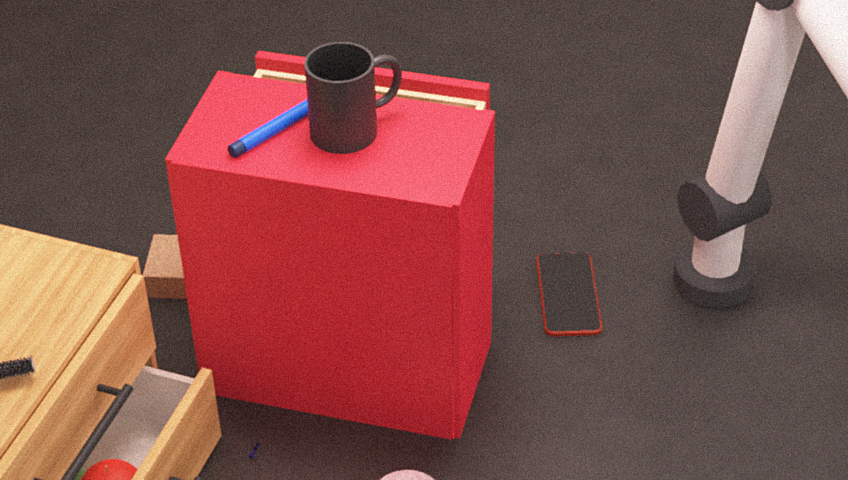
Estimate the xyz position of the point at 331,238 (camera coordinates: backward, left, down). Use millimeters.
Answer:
(-1737, 98, -2)

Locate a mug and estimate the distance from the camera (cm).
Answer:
(348,100), 168.6 cm

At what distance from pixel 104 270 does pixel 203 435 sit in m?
0.228

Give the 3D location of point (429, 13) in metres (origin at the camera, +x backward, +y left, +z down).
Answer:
(-2.552, -0.009, -0.352)

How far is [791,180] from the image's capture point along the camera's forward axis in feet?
7.342

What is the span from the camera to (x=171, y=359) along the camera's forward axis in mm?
2004

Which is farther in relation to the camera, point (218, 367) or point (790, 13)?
point (218, 367)

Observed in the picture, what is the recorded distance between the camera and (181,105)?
2.386 metres

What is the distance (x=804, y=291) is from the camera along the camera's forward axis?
6.808 ft

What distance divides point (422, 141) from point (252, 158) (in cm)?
18.0

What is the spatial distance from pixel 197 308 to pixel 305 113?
267 millimetres

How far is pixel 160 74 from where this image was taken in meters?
2.444

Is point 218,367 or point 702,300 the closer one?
point 218,367

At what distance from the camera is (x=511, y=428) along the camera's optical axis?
1.912m

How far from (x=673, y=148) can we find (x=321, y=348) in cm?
68.5

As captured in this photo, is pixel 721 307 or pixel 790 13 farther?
pixel 721 307

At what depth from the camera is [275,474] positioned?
186.6 centimetres

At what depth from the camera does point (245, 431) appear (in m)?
1.915

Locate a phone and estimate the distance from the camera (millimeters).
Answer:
(568, 294), 2066 millimeters
